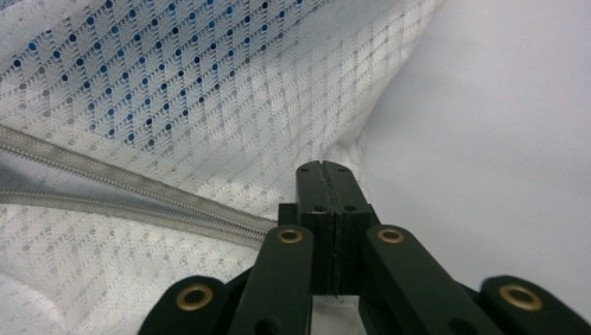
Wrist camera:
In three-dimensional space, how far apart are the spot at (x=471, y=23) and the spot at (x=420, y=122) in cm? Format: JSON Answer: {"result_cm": 8.3}
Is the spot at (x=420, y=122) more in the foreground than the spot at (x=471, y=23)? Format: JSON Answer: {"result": true}
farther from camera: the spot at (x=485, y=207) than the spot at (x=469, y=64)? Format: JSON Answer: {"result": false}
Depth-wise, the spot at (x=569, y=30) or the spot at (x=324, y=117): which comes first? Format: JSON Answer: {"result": "spot at (x=324, y=117)"}
